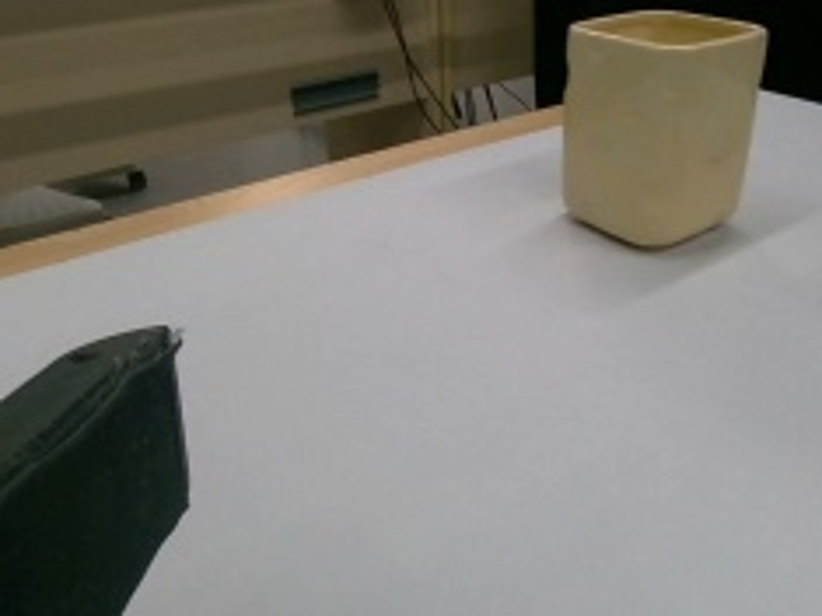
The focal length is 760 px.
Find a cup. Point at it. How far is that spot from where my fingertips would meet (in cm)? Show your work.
Where the fingertips would meet: at (523, 358), depth ≈ 11.4 cm
Cup: at (662, 124), depth ≈ 37.4 cm
Forward = object depth - fingertip depth = 37.4 - 11.4 = 26.0 cm
Right of the fingertips ≈ 9.1 cm
Down from the fingertips ≈ -9.8 cm
Total distance = sqrt(forward^2 + right^2 + down^2) = sqrt(26.0^2 + 9.1^2 + (-9.8)^2) = 29.2 cm
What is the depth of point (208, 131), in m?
1.53
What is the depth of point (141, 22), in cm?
136.1
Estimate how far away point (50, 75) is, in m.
1.31
